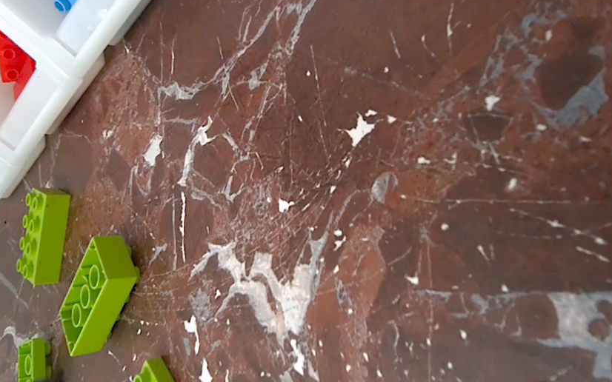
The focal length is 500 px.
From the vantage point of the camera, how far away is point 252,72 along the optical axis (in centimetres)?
24.0

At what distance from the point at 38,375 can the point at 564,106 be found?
38.9 cm

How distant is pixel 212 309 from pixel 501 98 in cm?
16.7

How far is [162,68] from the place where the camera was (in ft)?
0.977

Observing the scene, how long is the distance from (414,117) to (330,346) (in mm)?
88

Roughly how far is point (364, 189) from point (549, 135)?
0.224 ft

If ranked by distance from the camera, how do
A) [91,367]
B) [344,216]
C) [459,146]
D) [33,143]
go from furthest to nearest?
[33,143], [91,367], [344,216], [459,146]

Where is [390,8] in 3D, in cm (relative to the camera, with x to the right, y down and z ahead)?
(3.2, -6.5, 18.5)

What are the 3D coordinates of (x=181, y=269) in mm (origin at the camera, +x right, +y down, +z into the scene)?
(-68, 38, 276)

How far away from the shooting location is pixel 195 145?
27.2 centimetres

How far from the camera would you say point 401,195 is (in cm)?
18.2

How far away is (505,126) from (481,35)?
29mm

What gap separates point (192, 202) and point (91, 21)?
0.120 m

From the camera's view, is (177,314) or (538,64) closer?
(538,64)

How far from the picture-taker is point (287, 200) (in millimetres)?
222

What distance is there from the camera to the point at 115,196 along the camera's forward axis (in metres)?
0.333

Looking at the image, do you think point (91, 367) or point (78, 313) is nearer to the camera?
point (78, 313)

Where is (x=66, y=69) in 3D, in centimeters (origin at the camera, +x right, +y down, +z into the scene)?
(-15.5, -7.4, 30.9)

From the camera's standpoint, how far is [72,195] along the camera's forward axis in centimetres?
38.2

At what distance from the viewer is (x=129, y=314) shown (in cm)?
31.4

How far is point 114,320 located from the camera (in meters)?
0.312

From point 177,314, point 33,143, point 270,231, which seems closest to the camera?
point 270,231

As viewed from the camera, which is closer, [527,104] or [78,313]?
[527,104]
